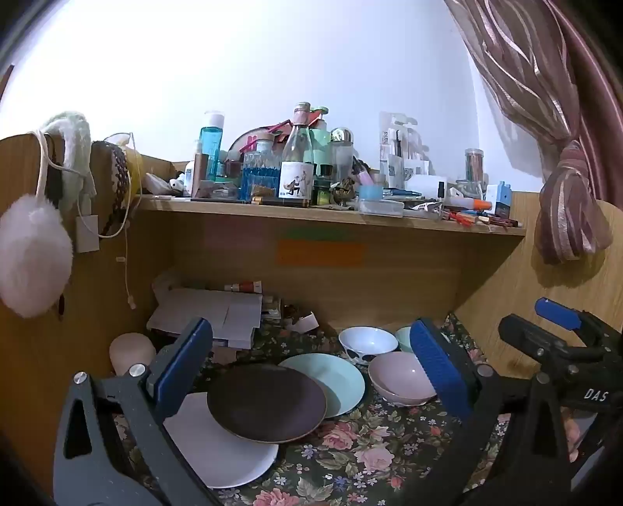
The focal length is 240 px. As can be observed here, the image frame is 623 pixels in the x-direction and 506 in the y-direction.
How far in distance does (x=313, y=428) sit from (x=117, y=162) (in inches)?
18.03

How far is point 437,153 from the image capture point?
535 mm

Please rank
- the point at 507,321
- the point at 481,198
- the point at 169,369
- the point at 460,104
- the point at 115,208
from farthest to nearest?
the point at 460,104, the point at 481,198, the point at 115,208, the point at 507,321, the point at 169,369

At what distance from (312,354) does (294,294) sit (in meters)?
0.154

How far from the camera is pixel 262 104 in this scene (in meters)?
0.475

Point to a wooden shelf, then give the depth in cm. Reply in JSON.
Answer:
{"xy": [331, 216], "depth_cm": 32.0}

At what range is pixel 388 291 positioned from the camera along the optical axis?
1.942ft

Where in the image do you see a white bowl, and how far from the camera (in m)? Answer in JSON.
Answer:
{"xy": [366, 340], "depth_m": 0.567}

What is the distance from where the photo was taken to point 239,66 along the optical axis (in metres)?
0.444

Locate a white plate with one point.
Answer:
[226, 455]

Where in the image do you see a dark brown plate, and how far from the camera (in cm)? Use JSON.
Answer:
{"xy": [268, 400], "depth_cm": 35.0}

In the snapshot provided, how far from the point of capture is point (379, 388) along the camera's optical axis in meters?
0.346

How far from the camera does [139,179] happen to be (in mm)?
280

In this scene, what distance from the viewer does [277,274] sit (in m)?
0.559

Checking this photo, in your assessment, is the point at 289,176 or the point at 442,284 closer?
the point at 289,176

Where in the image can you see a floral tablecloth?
(350, 459)

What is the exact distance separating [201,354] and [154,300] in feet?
1.401

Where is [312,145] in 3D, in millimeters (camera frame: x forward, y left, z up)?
(429, -4, 204)

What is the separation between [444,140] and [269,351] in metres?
0.683

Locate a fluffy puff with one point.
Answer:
(31, 257)

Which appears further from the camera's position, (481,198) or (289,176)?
(481,198)

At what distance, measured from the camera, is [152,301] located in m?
0.395

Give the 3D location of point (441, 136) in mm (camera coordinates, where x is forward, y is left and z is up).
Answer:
(524, -357, 314)
